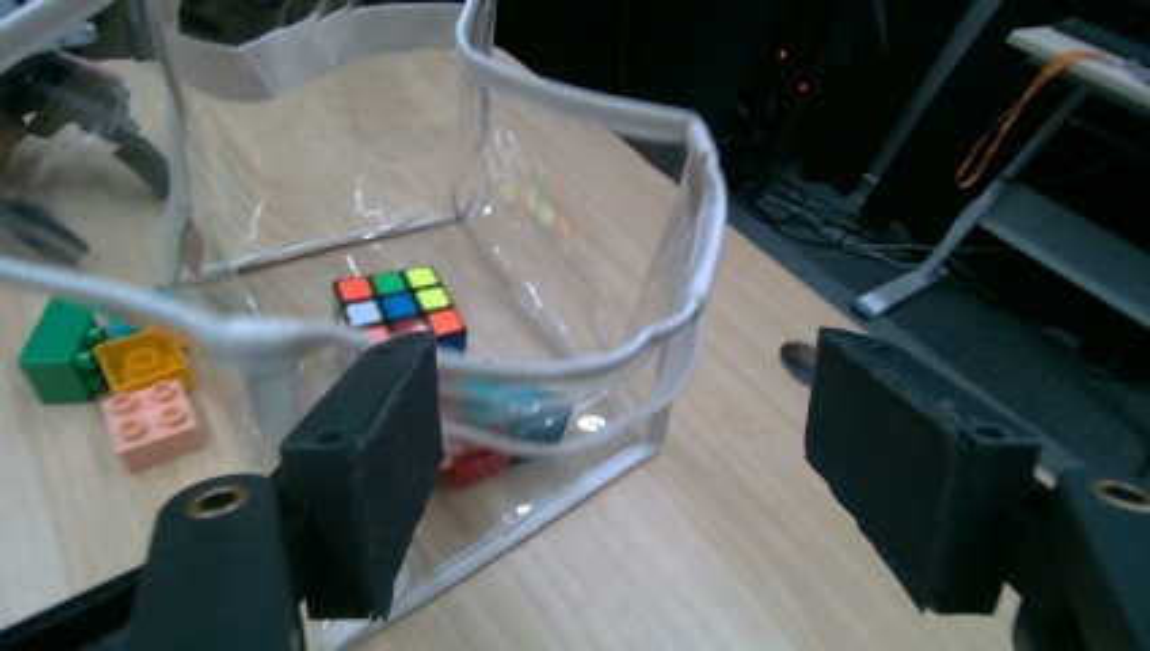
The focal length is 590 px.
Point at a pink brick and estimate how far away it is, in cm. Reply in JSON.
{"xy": [150, 416], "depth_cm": 27.2}
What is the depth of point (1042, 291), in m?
1.800
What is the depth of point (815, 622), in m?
0.302
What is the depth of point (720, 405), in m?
0.393
